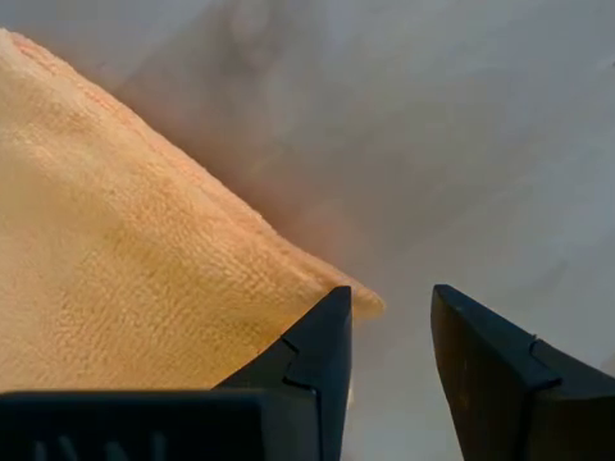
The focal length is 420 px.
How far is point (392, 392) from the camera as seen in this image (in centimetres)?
16.4

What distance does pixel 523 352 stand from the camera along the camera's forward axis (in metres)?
0.065

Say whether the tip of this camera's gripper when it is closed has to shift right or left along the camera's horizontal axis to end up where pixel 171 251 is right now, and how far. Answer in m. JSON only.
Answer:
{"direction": "left", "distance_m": 0.061}

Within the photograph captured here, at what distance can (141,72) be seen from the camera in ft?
0.452

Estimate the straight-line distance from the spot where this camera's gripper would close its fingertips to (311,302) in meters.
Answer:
0.024

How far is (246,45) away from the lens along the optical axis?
0.133 meters

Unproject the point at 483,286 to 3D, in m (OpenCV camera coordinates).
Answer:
(0.065, 0.021, 0.148)

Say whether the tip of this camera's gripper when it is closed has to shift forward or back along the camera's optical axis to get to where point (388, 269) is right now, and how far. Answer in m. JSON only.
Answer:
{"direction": "forward", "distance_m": 0.042}

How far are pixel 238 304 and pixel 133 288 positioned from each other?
3.5 cm

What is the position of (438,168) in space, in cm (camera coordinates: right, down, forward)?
(4.5, -2.1, 13.8)

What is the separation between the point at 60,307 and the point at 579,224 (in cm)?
18.0

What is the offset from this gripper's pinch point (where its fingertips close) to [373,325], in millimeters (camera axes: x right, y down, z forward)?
(5, 16, 48)

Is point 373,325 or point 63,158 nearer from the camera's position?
point 63,158

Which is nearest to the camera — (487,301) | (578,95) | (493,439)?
(493,439)

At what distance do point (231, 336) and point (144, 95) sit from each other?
0.082 m

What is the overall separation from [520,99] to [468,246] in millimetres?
52

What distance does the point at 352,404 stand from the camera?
16.6 centimetres

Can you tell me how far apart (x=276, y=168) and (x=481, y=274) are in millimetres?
83

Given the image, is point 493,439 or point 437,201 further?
point 437,201

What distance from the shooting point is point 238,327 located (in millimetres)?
130

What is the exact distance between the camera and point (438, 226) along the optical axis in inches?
5.65

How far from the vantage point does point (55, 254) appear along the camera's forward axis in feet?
0.455

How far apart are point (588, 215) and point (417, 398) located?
96 millimetres

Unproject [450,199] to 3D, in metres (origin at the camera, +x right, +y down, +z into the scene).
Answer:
(0.050, -0.011, 0.140)

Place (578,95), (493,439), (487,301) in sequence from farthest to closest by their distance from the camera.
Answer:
(487,301) > (578,95) > (493,439)

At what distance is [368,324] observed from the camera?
6.14 inches
